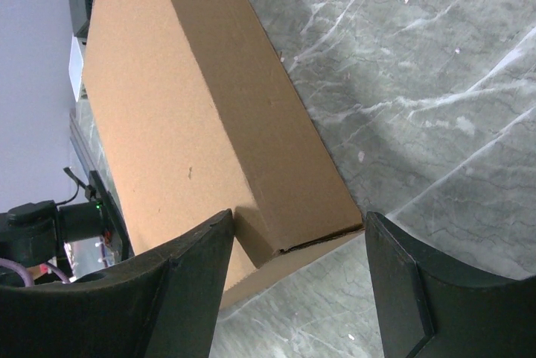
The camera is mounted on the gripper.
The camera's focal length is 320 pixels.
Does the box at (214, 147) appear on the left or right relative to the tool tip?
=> Left
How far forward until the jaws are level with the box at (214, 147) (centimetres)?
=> About 3 cm
